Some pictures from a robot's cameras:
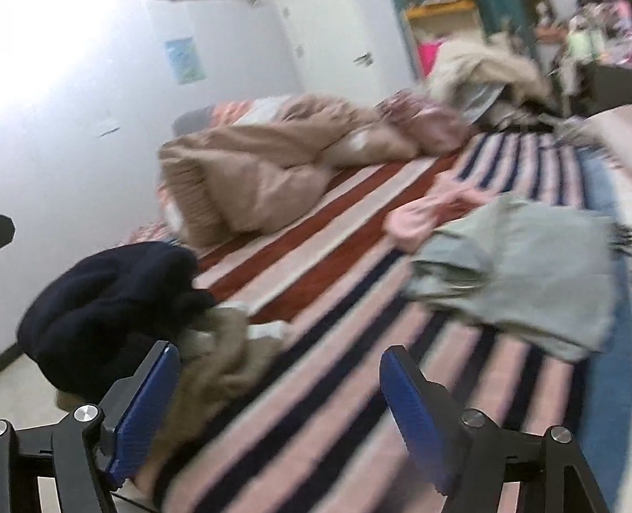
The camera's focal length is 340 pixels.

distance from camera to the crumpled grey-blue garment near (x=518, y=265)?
Approx. 353 millimeters.
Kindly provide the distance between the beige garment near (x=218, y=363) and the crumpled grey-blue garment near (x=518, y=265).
Approx. 366 millimeters.
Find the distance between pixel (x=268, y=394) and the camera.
Approx. 362 millimeters.
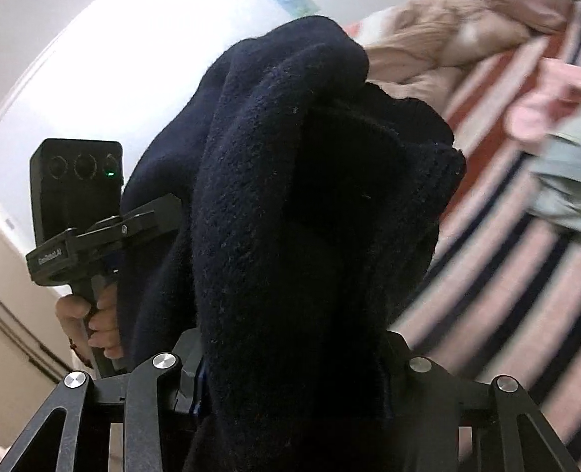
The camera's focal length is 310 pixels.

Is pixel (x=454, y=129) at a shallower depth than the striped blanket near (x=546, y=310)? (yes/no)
No.
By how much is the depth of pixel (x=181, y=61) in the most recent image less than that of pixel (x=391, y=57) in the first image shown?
636 millimeters.
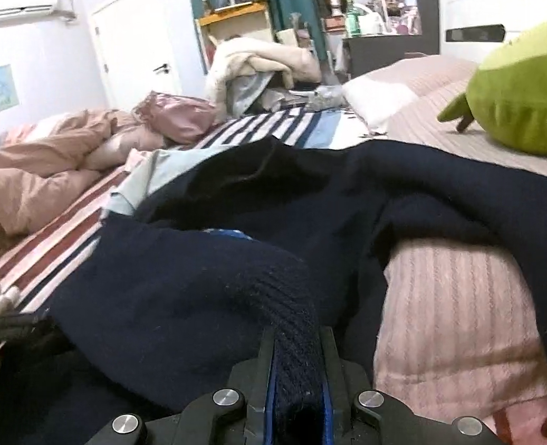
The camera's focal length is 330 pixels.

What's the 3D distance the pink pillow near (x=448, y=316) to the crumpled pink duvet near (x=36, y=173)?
Approx. 1026 millimeters.
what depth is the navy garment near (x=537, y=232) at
Approx. 144 millimeters.
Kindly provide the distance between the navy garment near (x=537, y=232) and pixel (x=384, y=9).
Approx. 2171 millimeters.
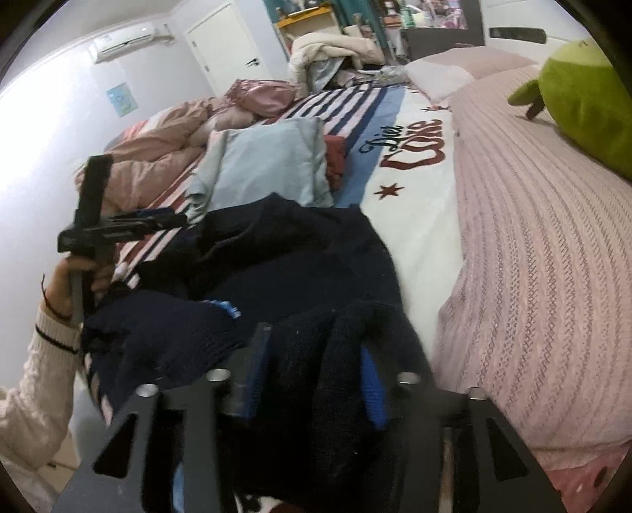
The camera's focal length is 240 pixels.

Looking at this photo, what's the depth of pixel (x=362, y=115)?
Approx. 544 millimeters.
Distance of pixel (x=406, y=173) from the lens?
Approx. 303 millimeters.
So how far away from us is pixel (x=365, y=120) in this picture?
Approx. 510 millimeters.
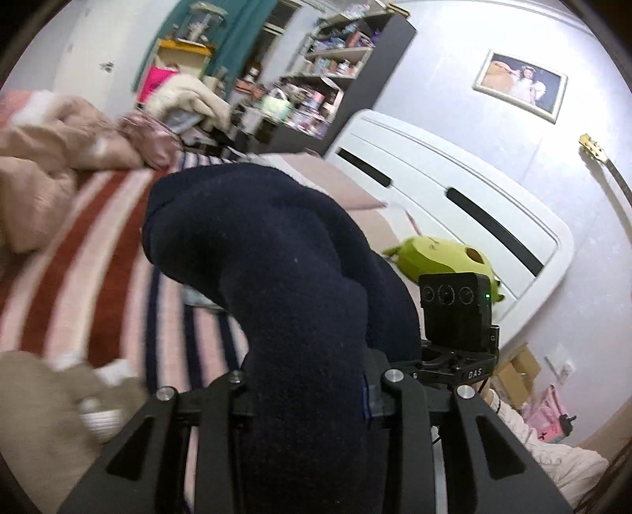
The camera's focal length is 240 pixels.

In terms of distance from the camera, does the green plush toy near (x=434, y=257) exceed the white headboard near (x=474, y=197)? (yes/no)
No.
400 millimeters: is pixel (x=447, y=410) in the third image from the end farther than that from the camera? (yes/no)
No.
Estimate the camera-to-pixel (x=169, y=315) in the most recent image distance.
Approx. 366 millimeters.
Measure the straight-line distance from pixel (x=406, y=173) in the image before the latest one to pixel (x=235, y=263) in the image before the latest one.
Approx. 254 millimeters.
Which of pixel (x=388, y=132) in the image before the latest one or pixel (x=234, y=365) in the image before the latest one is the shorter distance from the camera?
Pixel (x=234, y=365) in the image before the latest one.
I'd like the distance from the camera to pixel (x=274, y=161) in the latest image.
Approx. 1201 millimeters.
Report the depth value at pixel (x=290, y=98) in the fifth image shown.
Approx. 1827 millimeters.
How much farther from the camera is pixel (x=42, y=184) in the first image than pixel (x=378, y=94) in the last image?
207 millimeters.
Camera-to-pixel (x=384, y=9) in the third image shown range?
Approx. 1701 millimeters.
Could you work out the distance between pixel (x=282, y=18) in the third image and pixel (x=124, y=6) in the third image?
Approx. 1761 millimeters.
